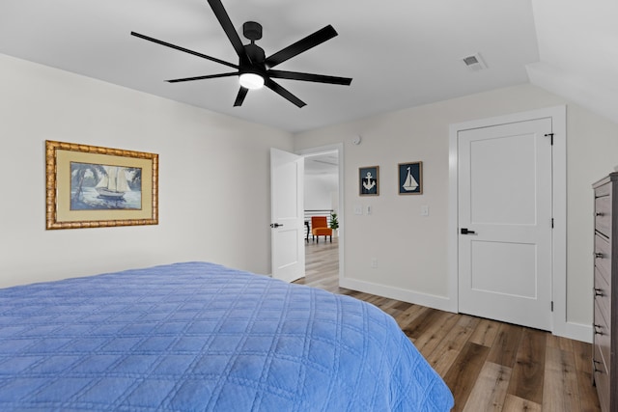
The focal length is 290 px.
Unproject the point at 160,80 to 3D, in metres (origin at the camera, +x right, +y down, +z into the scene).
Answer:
(-1.41, -1.19, 2.79)

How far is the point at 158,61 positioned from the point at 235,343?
94.7 inches

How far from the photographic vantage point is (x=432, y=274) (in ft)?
11.2

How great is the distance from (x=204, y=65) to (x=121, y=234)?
184 cm

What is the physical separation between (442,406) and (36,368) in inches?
62.6

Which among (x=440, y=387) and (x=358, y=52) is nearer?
(x=440, y=387)

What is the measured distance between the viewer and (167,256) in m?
3.27

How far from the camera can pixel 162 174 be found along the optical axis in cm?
324

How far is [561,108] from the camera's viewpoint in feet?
8.69

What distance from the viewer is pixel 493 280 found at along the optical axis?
9.95 feet

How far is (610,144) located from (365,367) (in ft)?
9.67

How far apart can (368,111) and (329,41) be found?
169cm

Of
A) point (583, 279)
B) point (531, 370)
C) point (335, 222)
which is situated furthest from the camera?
point (335, 222)

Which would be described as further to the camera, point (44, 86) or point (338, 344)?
point (44, 86)

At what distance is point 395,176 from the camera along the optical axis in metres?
3.72

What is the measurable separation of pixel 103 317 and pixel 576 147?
3.64m

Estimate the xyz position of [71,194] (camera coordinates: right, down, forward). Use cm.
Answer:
(-211, -10, 262)

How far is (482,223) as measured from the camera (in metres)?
3.08

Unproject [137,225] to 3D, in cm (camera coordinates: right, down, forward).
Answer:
(-178, 20, 305)

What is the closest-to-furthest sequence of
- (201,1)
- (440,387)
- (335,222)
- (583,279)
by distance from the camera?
(440,387), (201,1), (583,279), (335,222)

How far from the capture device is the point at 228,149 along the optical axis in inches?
152

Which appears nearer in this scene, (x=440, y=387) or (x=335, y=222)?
(x=440, y=387)

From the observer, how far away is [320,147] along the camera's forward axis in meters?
4.47
